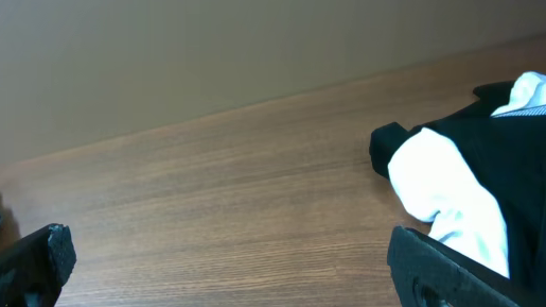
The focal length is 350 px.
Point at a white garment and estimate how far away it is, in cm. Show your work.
Location: (444, 198)
Opposite edges: (431, 227), (484, 188)
Size in pixels = sqrt((484 - 431)^2 + (227 - 188)^2) = 66 px
Physical size ≈ 5.0 cm
Depth = focal length * physical size / size in pixels = 350 * 5.0 / 66 = 26.5 cm
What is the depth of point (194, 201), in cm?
43.4
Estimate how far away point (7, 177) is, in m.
0.706
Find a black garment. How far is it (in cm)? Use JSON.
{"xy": [515, 149], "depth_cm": 31.0}
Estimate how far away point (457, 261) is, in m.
0.070
